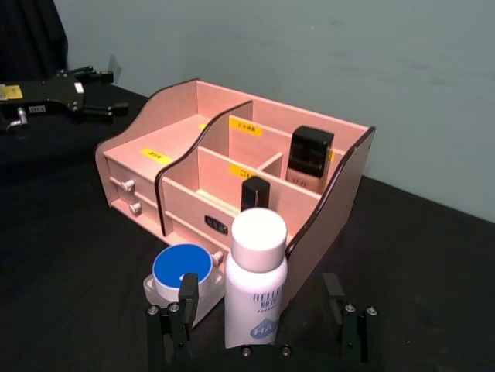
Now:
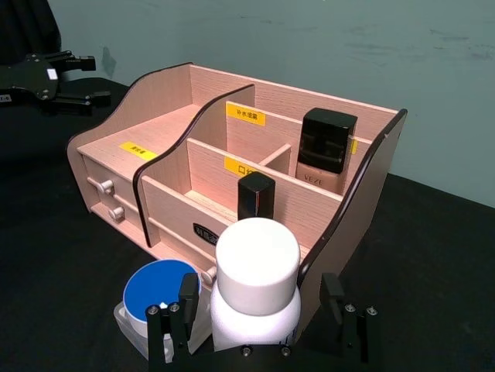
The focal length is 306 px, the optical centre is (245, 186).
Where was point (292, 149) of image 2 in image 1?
[284, 157]
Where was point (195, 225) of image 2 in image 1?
[206, 217]
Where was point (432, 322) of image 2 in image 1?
[391, 295]
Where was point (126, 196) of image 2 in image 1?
[146, 193]
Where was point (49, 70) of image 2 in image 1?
[76, 85]
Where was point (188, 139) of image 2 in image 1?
[198, 147]
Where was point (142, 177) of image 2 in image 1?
[162, 178]
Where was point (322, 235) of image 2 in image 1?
[305, 224]
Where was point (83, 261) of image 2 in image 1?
[109, 247]
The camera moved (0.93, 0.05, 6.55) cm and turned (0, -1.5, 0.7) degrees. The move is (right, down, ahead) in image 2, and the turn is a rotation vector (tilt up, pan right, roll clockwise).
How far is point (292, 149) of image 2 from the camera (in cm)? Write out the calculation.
Same point in image 1: (284, 157)
Lens distortion: small
With the camera's turn undone = (284, 157) rotated by (0, 1.5, -0.7) degrees = (292, 156)
Parallax in y = 156 - 149 = 7 px, too small to triangulate
Depth ≈ 29.4 cm
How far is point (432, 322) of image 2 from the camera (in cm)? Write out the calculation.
Same point in image 1: (391, 295)
Lens distortion: small
With the camera's turn undone = (391, 295) rotated by (0, 1.5, -0.7) degrees = (402, 295)
Parallax in x = 402 - 432 = -30 px
Pixels from centre = 402 - 245 = 157 px
Depth = (focal length · move right - pixels from centre · move ahead) / parallax = (306 · 0.93 - 157 · 6.55) / (-30) = (284.58 - 1028.35) / (-30) = -743.77 / (-30) = 24.8 cm
